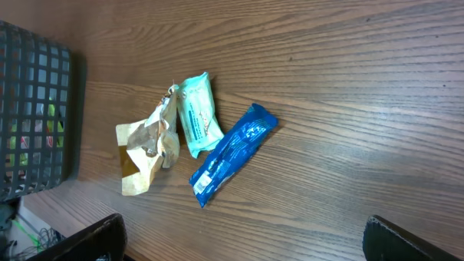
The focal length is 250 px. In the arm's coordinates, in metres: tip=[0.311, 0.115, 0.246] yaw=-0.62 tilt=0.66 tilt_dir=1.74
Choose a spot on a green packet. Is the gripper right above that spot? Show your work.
Green packet: pixel (203, 133)
Going straight down, the gripper lands at: (340, 167)
Error right in the picture: about -0.205 m
Error up in the picture: about 0.044 m
Picture right, in the arm's axes = (cos(yaw), sin(yaw)) = (cos(-0.62), sin(-0.62)) = (0.814, -0.581)
Picture up, in the arm's axes = (-sin(yaw), cos(yaw)) = (0.581, 0.814)
Move = error right * picture right + error up * picture up = -0.205 * (0.814, -0.581) + 0.044 * (0.581, 0.814) = (-0.141, 0.155) m
New position = tip + move = (0.311, 0.115) + (-0.141, 0.155) = (0.170, 0.270) m
Distance to move = sqrt((-0.141)^2 + 0.155^2) = 0.210 m
Lined up (within 0.02 m)? 0.210 >= 0.02, so no
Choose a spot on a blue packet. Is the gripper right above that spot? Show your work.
Blue packet: pixel (238, 146)
Going straight down, the gripper lands at: (340, 167)
Error right in the picture: about -0.133 m
Error up in the picture: about 0.026 m
Picture right, in the arm's axes = (cos(yaw), sin(yaw)) = (cos(-0.62), sin(-0.62)) = (0.814, -0.581)
Picture up, in the arm's axes = (-sin(yaw), cos(yaw)) = (0.581, 0.814)
Move = error right * picture right + error up * picture up = -0.133 * (0.814, -0.581) + 0.026 * (0.581, 0.814) = (-0.093, 0.098) m
New position = tip + move = (0.311, 0.115) + (-0.093, 0.098) = (0.218, 0.213) m
Distance to move = sqrt((-0.093)^2 + 0.098^2) = 0.135 m
Lined up (within 0.02 m)? 0.135 >= 0.02, so no
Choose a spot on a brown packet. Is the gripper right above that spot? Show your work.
Brown packet: pixel (147, 137)
Going straight down, the gripper lands at: (340, 167)
Error right in the picture: about -0.289 m
Error up in the picture: about 0.038 m
Picture right, in the arm's axes = (cos(yaw), sin(yaw)) = (cos(-0.62), sin(-0.62)) = (0.814, -0.581)
Picture up, in the arm's axes = (-sin(yaw), cos(yaw)) = (0.581, 0.814)
Move = error right * picture right + error up * picture up = -0.289 * (0.814, -0.581) + 0.038 * (0.581, 0.814) = (-0.213, 0.199) m
New position = tip + move = (0.311, 0.115) + (-0.213, 0.199) = (0.098, 0.314) m
Distance to move = sqrt((-0.213)^2 + 0.199^2) = 0.291 m
Lined up (within 0.02 m)? 0.291 >= 0.02, so no
